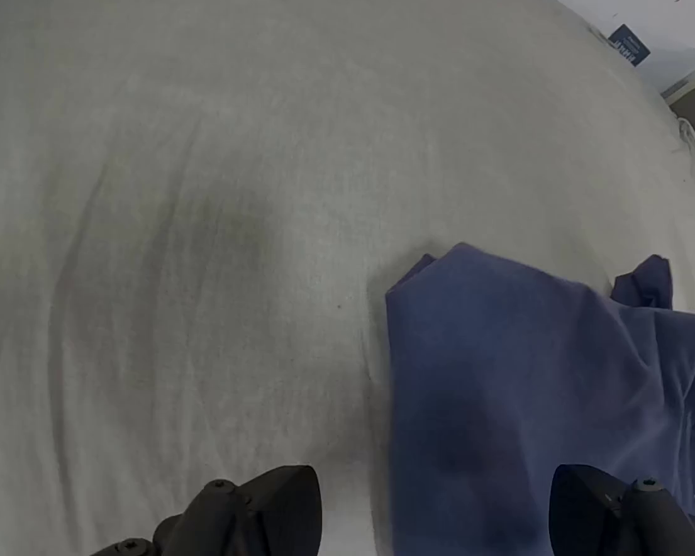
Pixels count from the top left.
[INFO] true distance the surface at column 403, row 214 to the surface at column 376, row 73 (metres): 0.101
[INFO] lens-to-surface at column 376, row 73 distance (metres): 0.195
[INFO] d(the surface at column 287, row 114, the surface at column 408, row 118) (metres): 0.069
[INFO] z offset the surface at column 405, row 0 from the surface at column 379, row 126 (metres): 0.080
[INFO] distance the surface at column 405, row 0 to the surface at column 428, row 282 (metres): 0.275
